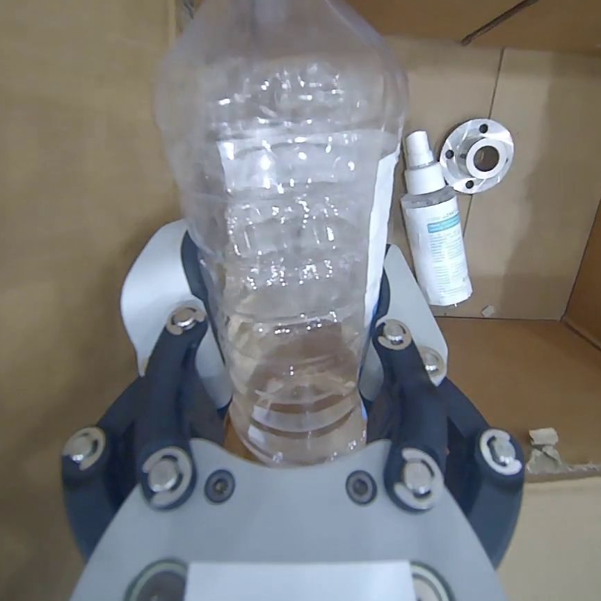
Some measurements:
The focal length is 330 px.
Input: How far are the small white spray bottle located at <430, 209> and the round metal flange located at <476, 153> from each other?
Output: 6.0 centimeters
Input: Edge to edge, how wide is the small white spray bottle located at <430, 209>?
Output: 4.3 centimeters
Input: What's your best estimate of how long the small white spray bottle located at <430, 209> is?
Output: 14.9 centimeters
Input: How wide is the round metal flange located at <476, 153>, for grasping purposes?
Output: 5.9 centimeters
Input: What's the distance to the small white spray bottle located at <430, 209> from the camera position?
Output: 26.6 centimeters
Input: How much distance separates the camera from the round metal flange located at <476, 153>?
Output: 26.5 centimeters
